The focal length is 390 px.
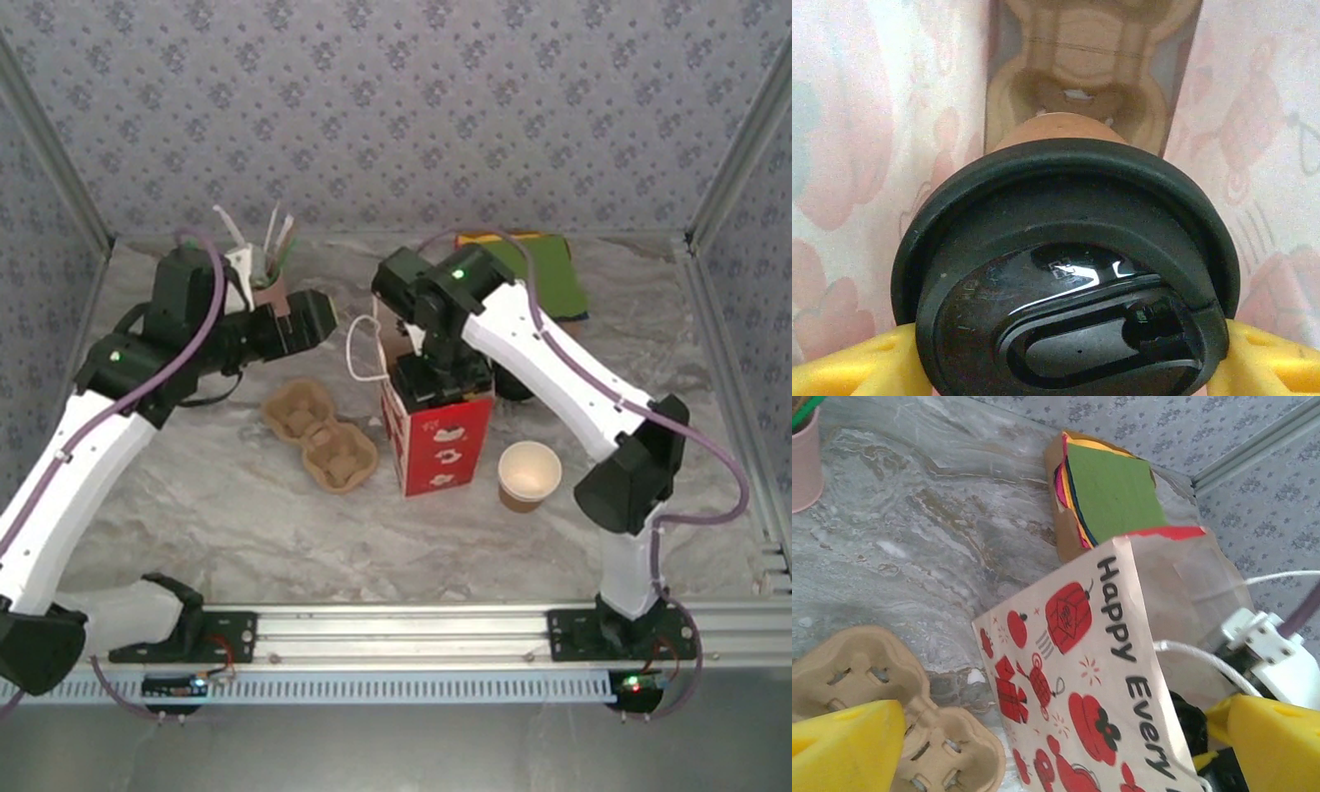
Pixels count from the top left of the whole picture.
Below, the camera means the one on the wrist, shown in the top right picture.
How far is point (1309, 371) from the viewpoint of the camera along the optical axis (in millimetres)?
70

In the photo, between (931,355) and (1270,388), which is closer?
(1270,388)

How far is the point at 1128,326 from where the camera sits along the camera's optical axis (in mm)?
79

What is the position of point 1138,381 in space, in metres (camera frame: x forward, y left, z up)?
(0.085, -0.018, -0.041)

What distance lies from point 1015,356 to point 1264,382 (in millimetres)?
49

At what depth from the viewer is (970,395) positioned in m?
0.09

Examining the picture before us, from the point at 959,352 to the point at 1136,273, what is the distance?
4.2 cm

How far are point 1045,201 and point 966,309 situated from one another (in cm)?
2.8

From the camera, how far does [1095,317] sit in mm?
78

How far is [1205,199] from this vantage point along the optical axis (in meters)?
0.09

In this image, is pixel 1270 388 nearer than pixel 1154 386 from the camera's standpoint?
Yes

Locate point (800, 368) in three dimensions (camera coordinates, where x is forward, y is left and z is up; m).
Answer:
(0.072, 0.048, -0.032)

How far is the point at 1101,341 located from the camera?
0.265 ft

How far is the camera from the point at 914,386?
8.3 cm

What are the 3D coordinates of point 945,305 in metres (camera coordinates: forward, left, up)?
(0.079, 0.023, -0.022)

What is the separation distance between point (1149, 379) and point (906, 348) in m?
0.05

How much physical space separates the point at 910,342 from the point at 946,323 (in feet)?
0.04

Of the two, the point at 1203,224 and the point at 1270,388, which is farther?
the point at 1203,224

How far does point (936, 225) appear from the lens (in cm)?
8.5

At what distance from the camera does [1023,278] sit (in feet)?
0.25

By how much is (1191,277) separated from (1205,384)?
29 mm
